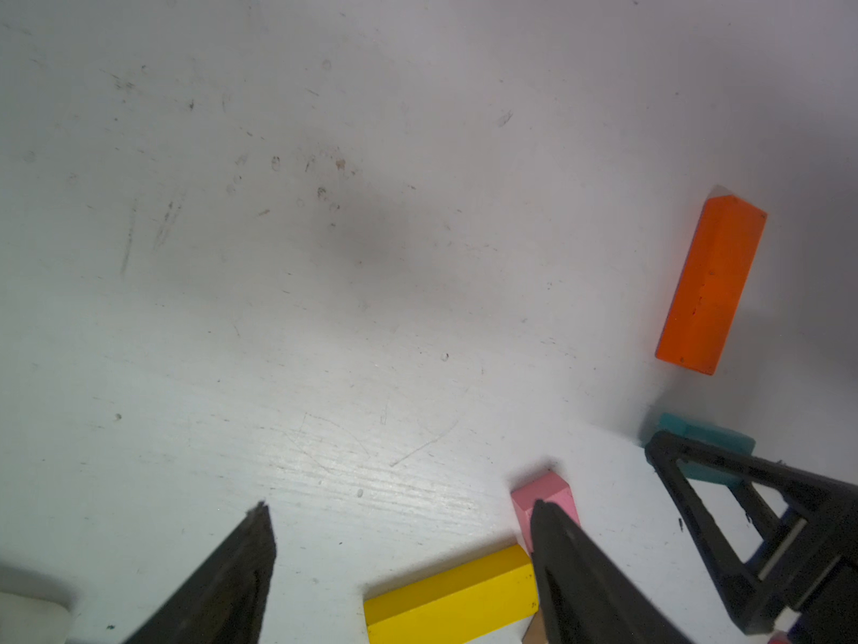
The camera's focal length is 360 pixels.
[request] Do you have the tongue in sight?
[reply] no
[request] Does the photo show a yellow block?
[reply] yes
